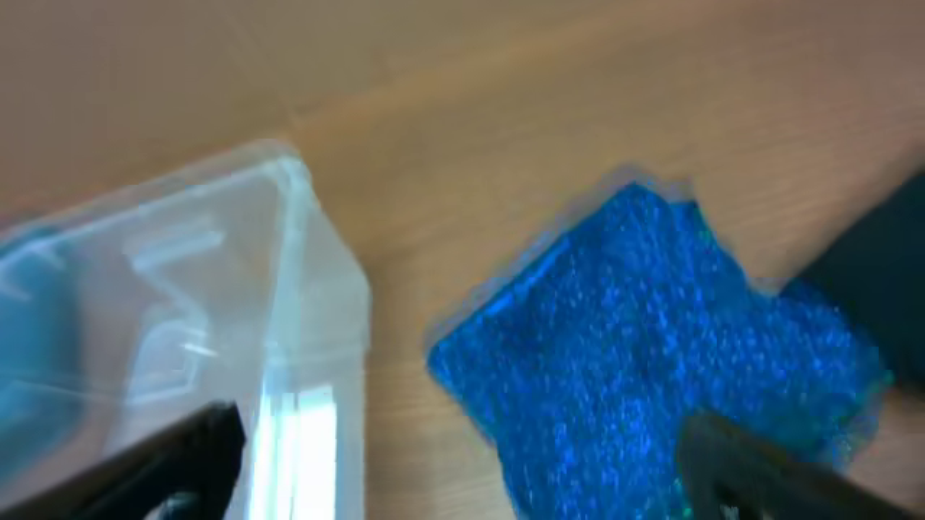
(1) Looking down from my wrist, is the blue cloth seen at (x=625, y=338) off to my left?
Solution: No
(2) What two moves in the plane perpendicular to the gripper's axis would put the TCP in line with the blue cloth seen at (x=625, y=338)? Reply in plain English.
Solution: Aligning the claw with the blue cloth seen at (x=625, y=338) in the end effector's frame takes 11.1 centimeters to the right and 10.9 centimeters down.
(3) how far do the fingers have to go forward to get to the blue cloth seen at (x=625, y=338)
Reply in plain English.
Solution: For the fingertips to be even with the blue cloth seen at (x=625, y=338), the arm must advance 19.3 centimeters.
